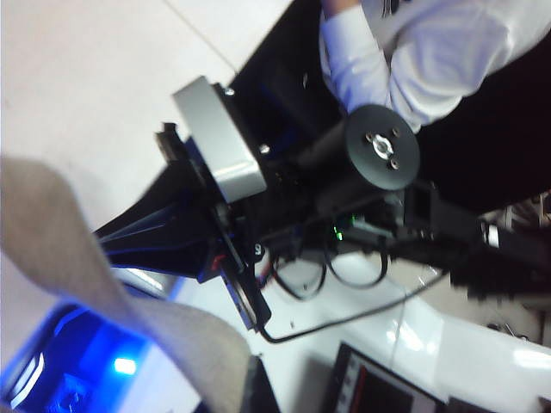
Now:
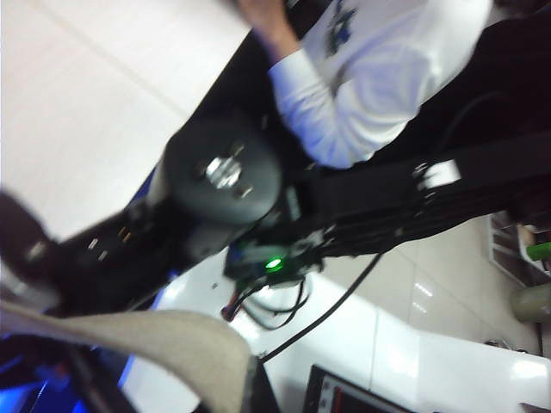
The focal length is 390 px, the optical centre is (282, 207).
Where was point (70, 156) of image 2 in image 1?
[115, 99]
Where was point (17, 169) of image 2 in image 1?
[61, 108]
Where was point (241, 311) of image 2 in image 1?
[273, 279]
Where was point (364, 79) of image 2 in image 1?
[427, 44]
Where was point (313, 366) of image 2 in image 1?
[341, 342]
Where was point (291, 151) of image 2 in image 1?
[331, 114]
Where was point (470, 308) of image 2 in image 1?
hidden
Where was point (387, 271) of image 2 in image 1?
hidden
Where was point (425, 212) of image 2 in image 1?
moved
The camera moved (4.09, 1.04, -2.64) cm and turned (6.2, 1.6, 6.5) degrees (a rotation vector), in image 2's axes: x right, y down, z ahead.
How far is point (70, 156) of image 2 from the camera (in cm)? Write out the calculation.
In image 1: (115, 99)
Lens distortion: small
Without the rotation = (115, 99) rotated by (-6.2, -1.6, -6.5) degrees = (97, 162)
Parallax in x = 97 − 70 = 27 px
Pixels from centre = 97 − 282 = -185 px
Depth = (focal length × move right − pixels from centre × move ahead) / parallax = (390 × 4.09 − (-185) × (-2.64)) / 27 = (1595.1 − 488.4) / 27 = 1106.7 / 27 = 41.0 cm
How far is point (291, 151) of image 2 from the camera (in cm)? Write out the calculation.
In image 1: (331, 114)
Lens distortion: small
Without the rotation = (331, 114) rotated by (-6.2, -1.6, -6.5) degrees = (311, 154)
Parallax in x = 311 − 291 = 20 px
Pixels from centre = 311 − 282 = 29 px
Depth = (focal length × move right − pixels from centre × move ahead) / parallax = (390 × 4.09 − 29 × (-2.64)) / 20 = (1595.1 − (-76.56)) / 20 = 1671.66 / 20 = 83.6 cm
